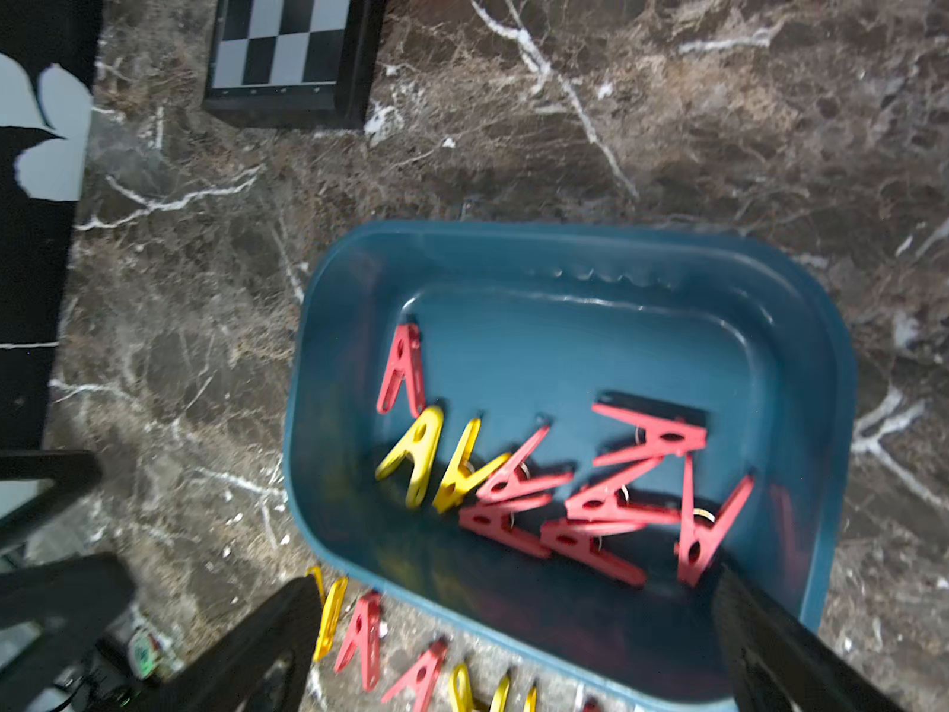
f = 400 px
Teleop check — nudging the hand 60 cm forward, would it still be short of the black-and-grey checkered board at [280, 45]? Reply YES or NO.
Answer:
NO
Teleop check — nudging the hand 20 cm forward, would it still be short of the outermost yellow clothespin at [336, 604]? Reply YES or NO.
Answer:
NO
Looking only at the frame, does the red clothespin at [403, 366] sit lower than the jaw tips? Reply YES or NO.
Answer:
NO
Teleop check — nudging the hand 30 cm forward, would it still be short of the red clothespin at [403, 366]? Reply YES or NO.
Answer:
NO
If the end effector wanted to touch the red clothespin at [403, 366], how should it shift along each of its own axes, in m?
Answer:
0.071 m to the left, then 0.025 m down, then 0.162 m forward
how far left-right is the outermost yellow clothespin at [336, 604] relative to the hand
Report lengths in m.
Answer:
0.126 m to the left
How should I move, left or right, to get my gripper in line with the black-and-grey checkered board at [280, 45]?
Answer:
Left
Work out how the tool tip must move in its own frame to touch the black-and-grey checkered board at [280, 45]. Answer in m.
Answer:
0.167 m to the left, then 0.151 m up, then 0.282 m forward
